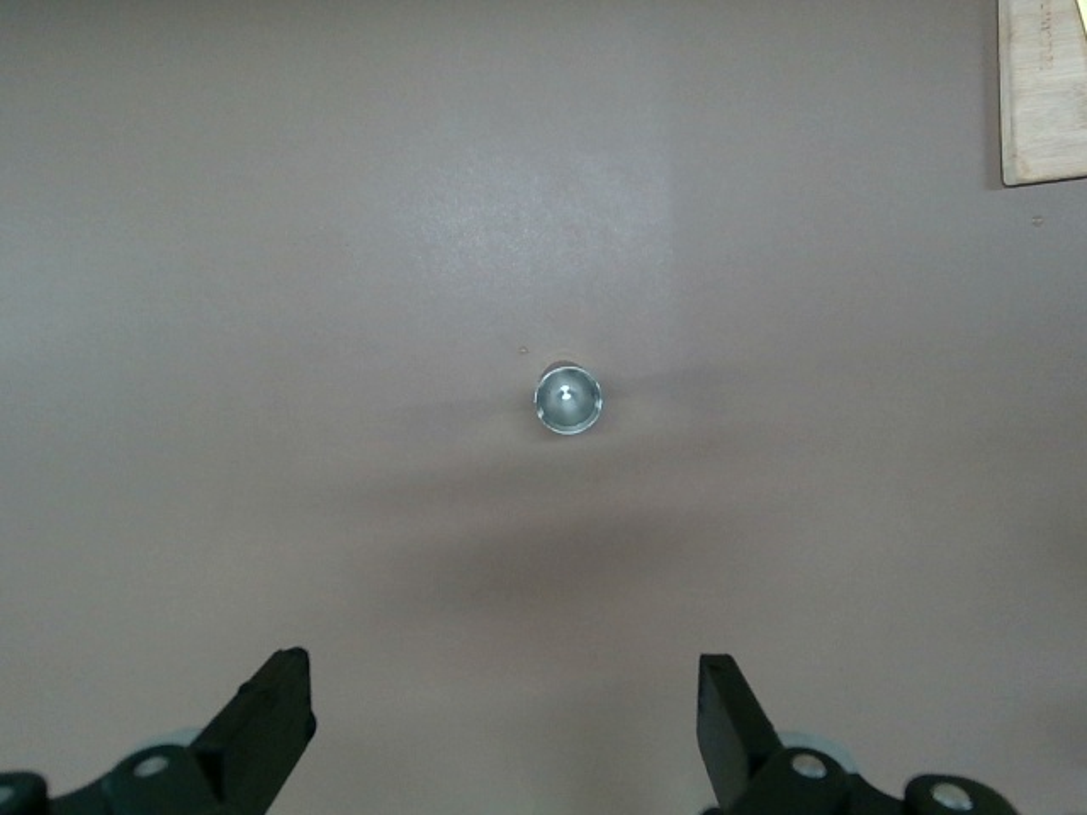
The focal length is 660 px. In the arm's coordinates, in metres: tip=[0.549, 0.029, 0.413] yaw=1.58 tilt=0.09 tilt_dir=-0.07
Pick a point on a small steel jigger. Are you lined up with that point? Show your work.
Small steel jigger: pixel (569, 399)
Spot straight below the gripper: (541, 402)
Gap right in the picture ≈ 0.023 m
Gap up in the picture ≈ 0.018 m
Picture right, in the arm's axes = (cos(yaw), sin(yaw)) = (cos(1.58), sin(1.58)) = (-0.009, 1.000)
Picture up, in the arm's axes = (-sin(yaw), cos(yaw)) = (-1.000, -0.009)
Move = gap right × picture right + gap up × picture up = 0.023 × (-0.009, 1.000) + 0.018 × (-1.000, -0.009) = (-0.018, 0.023) m
Target = tip + move = (0.549, 0.029) + (-0.018, 0.023) = (0.531, 0.052) m
Distance to move = √((-0.018)² + 0.023²) = 0.029 m
Lined up (within 0.02 m)? 0.029 ≥ 0.02, so no
